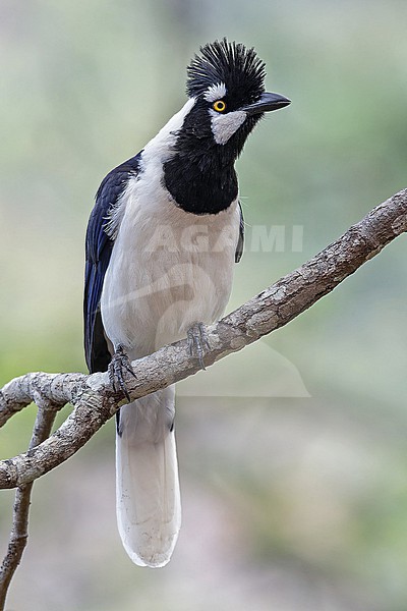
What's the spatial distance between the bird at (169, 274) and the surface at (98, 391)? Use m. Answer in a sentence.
The estimated distance from the surface at (98, 391) to the bird at (169, 274) is 0.11 metres.
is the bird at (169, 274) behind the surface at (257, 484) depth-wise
No
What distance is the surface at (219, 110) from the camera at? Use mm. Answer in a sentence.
Relative to the camera, the surface at (219, 110) sits at a depth of 716 millimetres.
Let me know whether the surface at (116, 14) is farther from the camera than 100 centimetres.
No
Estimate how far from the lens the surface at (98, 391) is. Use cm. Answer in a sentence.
The z-distance from the camera to the surface at (98, 391) is 66 centimetres.
